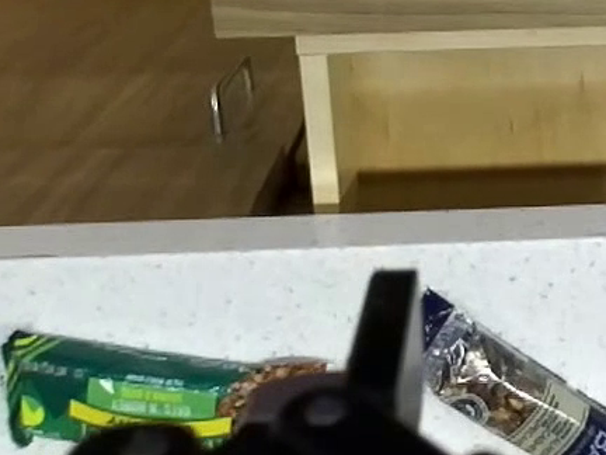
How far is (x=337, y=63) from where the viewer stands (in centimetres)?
50.1

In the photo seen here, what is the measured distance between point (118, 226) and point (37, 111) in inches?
12.54

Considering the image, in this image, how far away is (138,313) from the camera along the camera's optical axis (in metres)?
0.46

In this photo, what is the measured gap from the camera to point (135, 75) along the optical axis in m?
0.84

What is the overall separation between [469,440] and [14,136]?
39.4 cm

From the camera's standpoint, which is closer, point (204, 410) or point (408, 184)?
point (204, 410)

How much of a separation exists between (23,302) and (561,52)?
29.4 centimetres

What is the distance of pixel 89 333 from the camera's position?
468 millimetres

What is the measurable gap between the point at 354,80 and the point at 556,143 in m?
0.12

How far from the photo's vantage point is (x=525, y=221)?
439 millimetres

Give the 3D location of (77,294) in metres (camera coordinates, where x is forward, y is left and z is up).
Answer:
(0.461, 0.092, -0.028)

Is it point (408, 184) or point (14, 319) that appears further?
point (408, 184)

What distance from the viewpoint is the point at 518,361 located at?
0.44 metres

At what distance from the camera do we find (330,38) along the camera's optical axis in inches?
18.04

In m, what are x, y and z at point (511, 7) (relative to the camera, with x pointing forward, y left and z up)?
(0.428, -0.088, 0.094)

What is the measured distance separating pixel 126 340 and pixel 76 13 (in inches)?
27.09

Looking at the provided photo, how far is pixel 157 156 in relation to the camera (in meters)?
0.63

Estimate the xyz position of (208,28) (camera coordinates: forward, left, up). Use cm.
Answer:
(97.5, 8.4, 18.4)

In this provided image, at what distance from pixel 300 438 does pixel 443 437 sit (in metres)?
0.37

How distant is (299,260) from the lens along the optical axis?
44.0 cm
